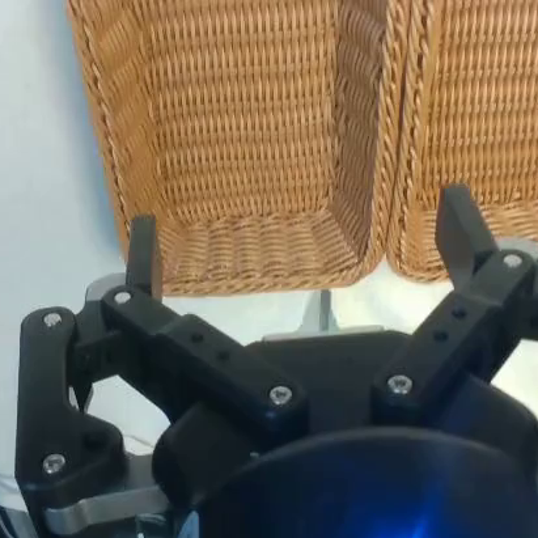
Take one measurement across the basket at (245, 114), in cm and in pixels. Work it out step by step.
Physical size ≈ 19.7 cm
Edges: (101, 147), (397, 147)
Apparent size = 397 - 101 = 296 px
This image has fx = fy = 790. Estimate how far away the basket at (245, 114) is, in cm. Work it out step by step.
Distance from the camera = focal length * physical size / apparent size = 790 * 19.7 / 296 = 52.6 cm
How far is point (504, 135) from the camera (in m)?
0.582
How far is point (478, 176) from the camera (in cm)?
60.5
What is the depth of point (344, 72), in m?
0.545
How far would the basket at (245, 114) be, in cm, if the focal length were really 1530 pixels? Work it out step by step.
Distance from the camera = focal length * physical size / apparent size = 1530 * 19.7 / 296 = 101.8 cm
